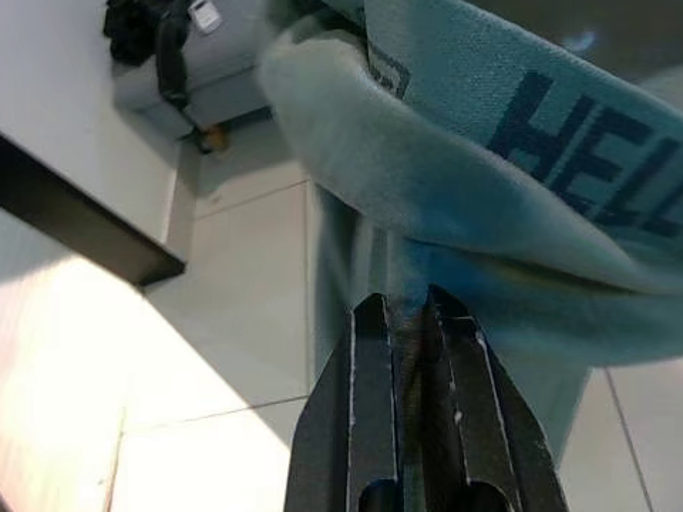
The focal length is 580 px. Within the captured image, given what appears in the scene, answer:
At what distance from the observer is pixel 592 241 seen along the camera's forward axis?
10.0 centimetres

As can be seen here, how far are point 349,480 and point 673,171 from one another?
78mm

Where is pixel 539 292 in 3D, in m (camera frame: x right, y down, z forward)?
(0.038, 0.007, 0.111)

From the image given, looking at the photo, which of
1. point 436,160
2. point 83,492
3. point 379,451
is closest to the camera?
point 379,451

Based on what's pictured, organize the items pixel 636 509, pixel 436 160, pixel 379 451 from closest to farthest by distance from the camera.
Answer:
pixel 379 451 → pixel 436 160 → pixel 636 509

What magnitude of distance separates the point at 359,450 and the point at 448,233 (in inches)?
1.66

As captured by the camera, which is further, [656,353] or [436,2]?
[656,353]

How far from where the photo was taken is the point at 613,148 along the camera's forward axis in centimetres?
9.7

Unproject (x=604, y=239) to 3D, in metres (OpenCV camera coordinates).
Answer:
(0.047, -0.003, 0.102)

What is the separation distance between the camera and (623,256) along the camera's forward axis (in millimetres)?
105

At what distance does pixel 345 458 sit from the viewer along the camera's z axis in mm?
72

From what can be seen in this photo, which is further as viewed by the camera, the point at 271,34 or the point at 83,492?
the point at 83,492

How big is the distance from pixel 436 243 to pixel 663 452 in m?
0.913

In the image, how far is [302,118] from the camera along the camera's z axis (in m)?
0.110

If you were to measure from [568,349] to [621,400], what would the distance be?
882mm

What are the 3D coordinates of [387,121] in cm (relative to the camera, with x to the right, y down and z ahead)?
(0.8, -2.2, 9.3)

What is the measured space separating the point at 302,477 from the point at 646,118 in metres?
0.076

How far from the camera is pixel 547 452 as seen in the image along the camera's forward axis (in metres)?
0.074

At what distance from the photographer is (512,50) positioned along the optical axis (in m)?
0.086

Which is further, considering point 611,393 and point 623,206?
point 611,393

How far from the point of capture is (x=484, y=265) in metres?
0.107

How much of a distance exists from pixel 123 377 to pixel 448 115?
129.2 centimetres

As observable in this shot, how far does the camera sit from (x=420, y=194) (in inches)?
3.78
